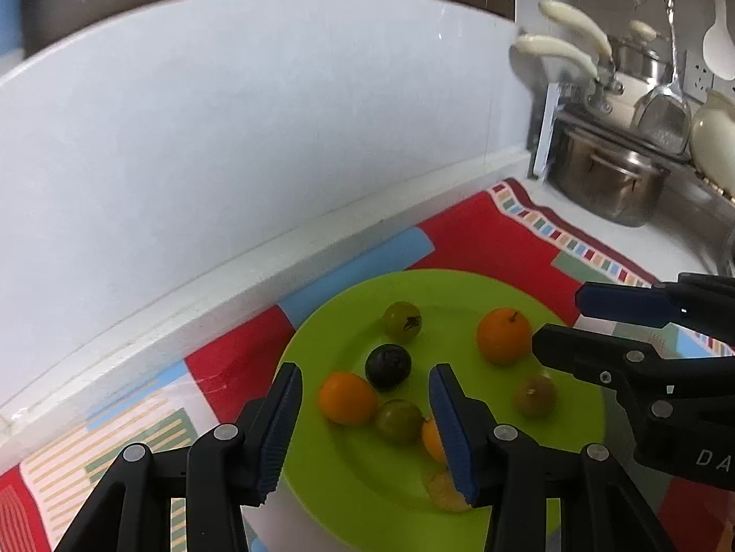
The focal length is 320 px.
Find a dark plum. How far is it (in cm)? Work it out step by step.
Location: (388, 366)
Opposite edges: (372, 350), (403, 381)
Size in pixels = √((403 − 372)² + (381 − 350)²) = 44 px
Real size ≈ 2.8 cm
Depth = focal length × real size ÷ size in pixels = 320 × 2.8 ÷ 44 = 20.4 cm
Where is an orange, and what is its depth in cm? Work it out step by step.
Location: (347, 398)
Opposite edges: (321, 386), (375, 415)
Size in pixels = √((375 − 321)² + (415 − 386)²) = 61 px
Real size ≈ 3.6 cm
Depth = focal length × real size ÷ size in pixels = 320 × 3.6 ÷ 61 = 18.9 cm
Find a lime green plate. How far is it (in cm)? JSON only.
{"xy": [369, 522], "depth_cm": 13.6}
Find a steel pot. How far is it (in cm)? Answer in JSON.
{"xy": [607, 184], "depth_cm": 34.4}
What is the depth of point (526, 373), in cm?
20.6
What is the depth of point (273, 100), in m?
0.180
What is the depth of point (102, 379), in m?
0.172
